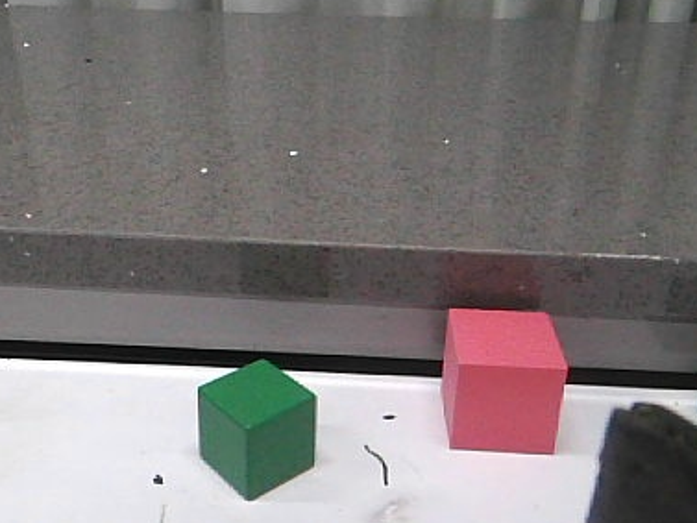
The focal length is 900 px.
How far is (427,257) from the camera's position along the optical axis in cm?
55.8

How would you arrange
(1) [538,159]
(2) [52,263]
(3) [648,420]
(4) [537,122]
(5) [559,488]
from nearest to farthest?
(3) [648,420]
(5) [559,488]
(2) [52,263]
(1) [538,159]
(4) [537,122]

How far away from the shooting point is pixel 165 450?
1.712 ft

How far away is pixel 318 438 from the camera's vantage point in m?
0.537

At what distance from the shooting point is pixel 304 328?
1.931 feet

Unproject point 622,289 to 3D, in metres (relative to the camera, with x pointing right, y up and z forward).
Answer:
(0.165, -0.017, 0.566)

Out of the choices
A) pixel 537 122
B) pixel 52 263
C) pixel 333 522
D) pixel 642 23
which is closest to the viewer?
pixel 333 522

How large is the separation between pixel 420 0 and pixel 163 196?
63.6cm

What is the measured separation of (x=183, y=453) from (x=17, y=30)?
675mm

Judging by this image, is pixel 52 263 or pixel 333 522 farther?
pixel 52 263

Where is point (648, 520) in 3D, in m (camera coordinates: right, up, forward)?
(0.029, -0.025, 0.091)

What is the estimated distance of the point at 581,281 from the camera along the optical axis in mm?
564

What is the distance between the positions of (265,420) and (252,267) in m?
0.123

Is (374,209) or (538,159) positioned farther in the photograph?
(538,159)

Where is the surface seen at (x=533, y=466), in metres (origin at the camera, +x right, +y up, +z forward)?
(0.104, -0.116, 0.527)

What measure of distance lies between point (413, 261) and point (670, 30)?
2.259 ft

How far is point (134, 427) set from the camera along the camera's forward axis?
539 mm

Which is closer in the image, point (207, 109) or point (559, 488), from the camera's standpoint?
point (559, 488)

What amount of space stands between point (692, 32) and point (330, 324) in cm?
71.7

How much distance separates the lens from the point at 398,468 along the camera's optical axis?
52.0 cm

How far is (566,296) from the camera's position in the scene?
570mm

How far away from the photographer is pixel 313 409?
1.623 feet

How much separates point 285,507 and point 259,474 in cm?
2.2
